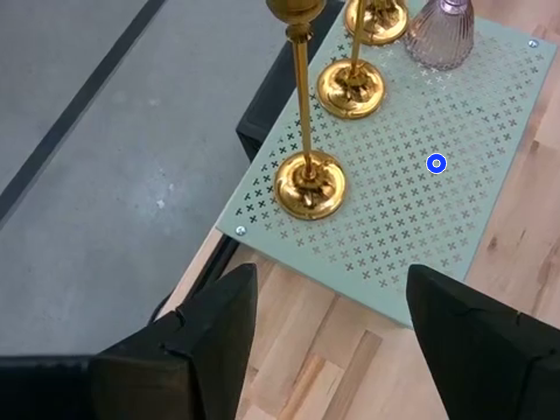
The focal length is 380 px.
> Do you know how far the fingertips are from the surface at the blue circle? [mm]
275 mm
